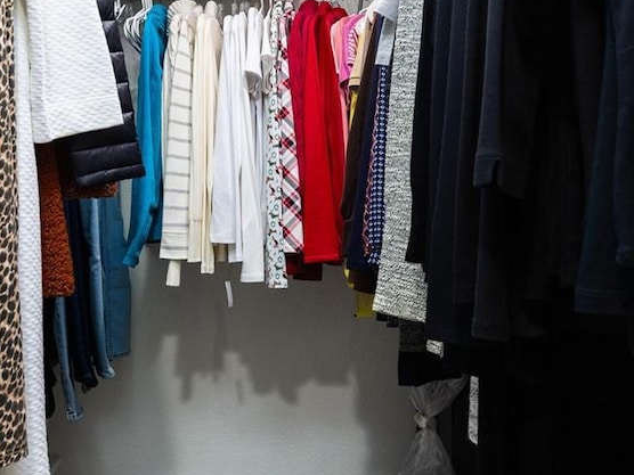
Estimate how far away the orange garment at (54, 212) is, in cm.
99.5
